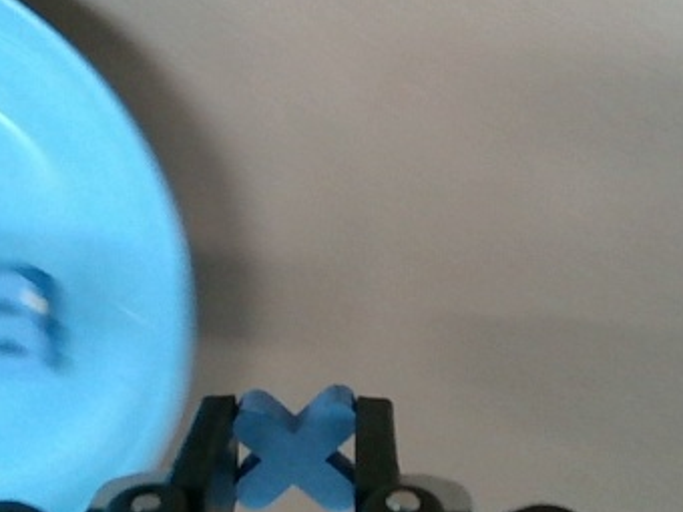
The surface at (79, 454) has a depth from the camera of 25.8 cm.
Measured from the camera, the surface at (394, 320) is 25.0 cm away.
Measured from the camera, the surface at (627, 157) is 22.7 cm away.
